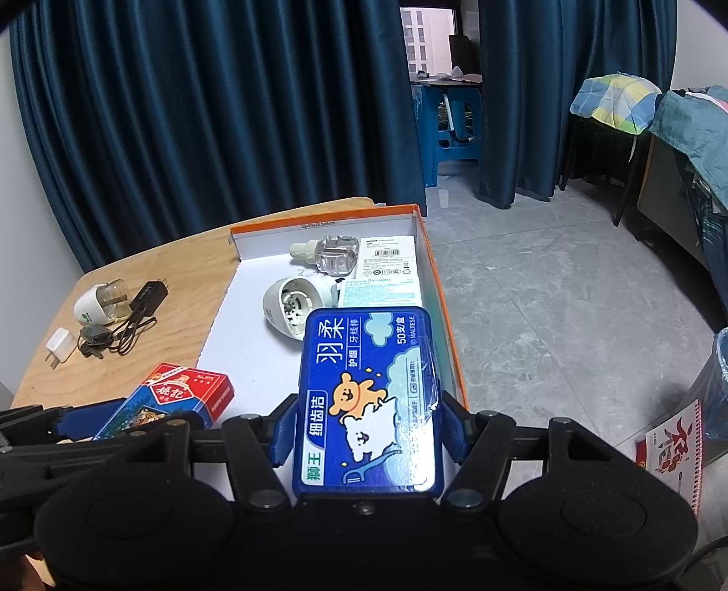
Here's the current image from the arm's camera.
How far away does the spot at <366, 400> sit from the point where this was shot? around 0.122 metres
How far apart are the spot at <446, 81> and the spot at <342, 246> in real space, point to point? around 1.310 metres
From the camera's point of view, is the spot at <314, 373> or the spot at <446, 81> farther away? the spot at <446, 81>
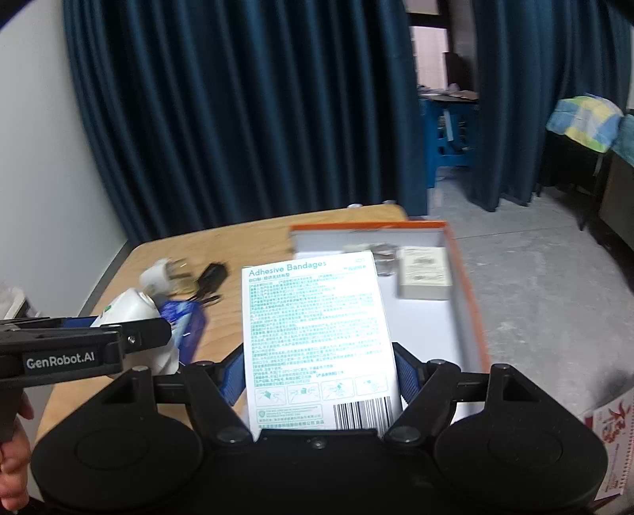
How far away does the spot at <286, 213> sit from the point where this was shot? around 1.205 metres
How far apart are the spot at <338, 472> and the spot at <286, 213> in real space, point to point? around 1.206 metres
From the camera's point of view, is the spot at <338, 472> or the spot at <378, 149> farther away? the spot at <378, 149>
